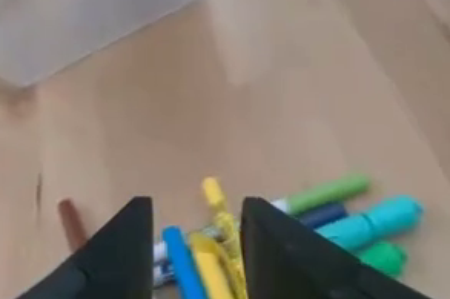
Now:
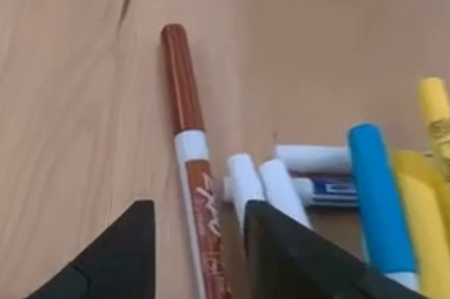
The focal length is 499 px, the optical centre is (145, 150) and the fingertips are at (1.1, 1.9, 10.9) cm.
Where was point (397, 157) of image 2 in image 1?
[189, 240]
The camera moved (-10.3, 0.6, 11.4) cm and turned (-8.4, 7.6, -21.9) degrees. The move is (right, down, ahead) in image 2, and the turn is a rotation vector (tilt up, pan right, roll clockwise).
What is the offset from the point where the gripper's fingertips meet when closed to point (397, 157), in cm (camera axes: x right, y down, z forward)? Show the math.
In image 1: (189, 240)
Lens distortion: small
Corrected for the turn = (189, 240) rotated by (8.4, -7.6, 21.9) degrees = (102, 165)
Shift in x = 102 - 397 = -295 px
Pixels from centre = 102 - 145 = -43 px
Depth = (focal length * move right - pixels from centre * move ahead) / shift = (499 * (-10.3) - (-43) * 11.4) / (-295) = (-5139.7 - (-490.2)) / (-295) = -4649.5 / (-295) = 15.8 cm
Right of the camera = (x - centre x) * depth / focal length = (397 - 145) * 15.8 / 499 = 8.0 cm
Down from the camera = (y - centre y) * depth / focal length = (157 - 150) * 15.8 / 499 = 0.2 cm
From the fingertips = (right, down, depth) - fingertips = (8.0, 0.2, 15.8) - (1.1, 1.9, 10.9) = (6.9, -1.7, 4.9) cm
Between the fingers? no
